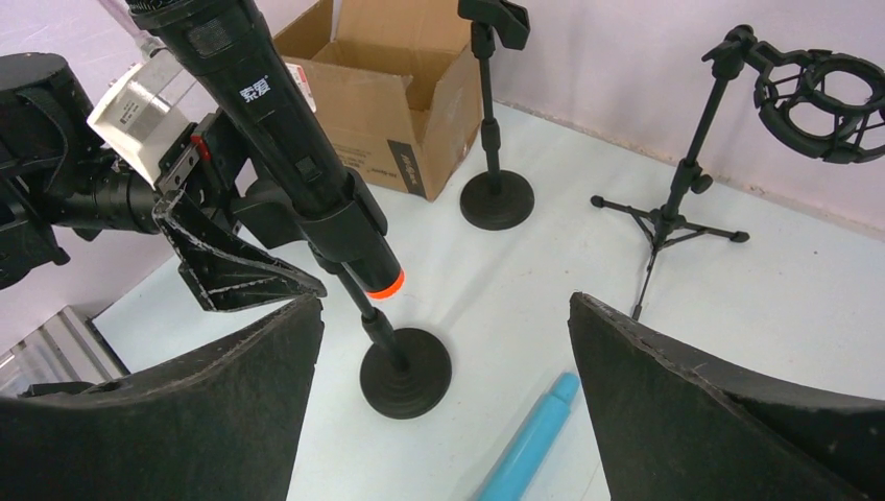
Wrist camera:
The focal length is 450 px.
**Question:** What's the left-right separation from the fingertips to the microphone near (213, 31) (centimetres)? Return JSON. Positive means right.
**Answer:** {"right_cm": -9.3}

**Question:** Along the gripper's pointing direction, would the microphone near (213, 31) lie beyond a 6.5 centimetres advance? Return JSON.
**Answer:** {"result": true}

